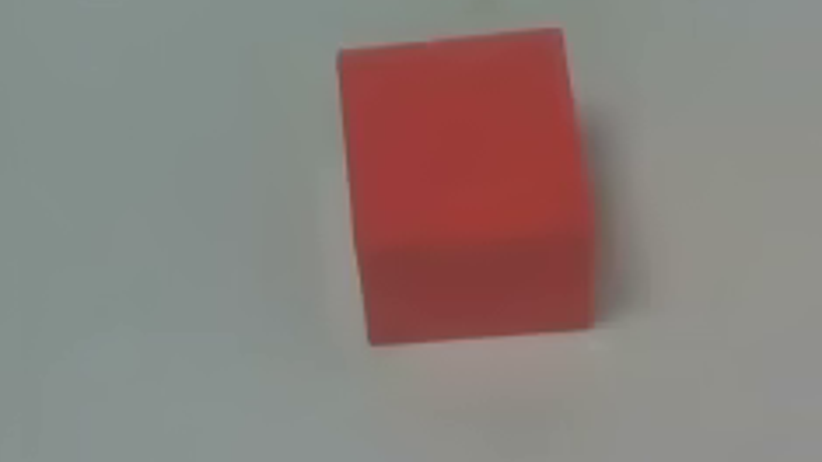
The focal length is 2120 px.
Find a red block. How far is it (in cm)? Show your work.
Pixel: (466, 169)
Endpoints: (456, 39), (484, 335)
Size in pixels = sqrt((484 - 456)^2 + (335 - 39)^2) = 297 px
Real size: about 5.4 cm
Depth = focal length * real size / size in pixels = 2120 * 5.4 / 297 = 38.5 cm
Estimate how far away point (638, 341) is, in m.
0.386
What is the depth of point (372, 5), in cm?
43.9
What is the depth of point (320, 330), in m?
0.396
